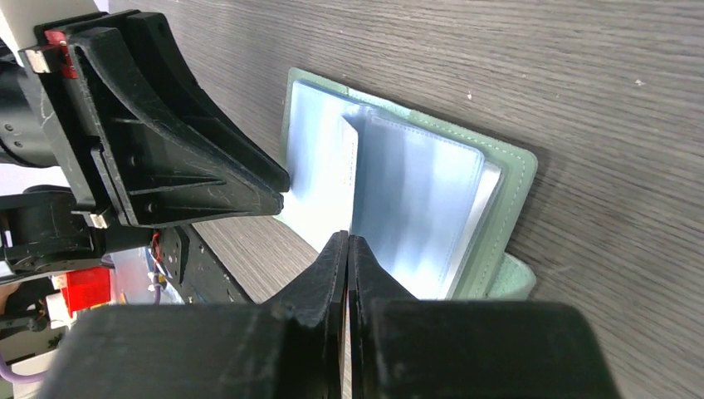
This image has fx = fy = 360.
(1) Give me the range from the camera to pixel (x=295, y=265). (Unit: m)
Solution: Depth: 0.258 metres.
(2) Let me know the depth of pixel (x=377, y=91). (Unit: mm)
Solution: That's 182 millimetres.
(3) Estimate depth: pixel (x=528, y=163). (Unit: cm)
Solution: The camera is 13.4 centimetres from pixel (x=528, y=163).
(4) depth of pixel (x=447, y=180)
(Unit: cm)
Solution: Maybe 15.3 centimetres.
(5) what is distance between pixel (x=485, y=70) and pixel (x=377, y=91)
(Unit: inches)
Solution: I'd say 2.3 inches.
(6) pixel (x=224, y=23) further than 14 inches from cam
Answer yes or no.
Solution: no
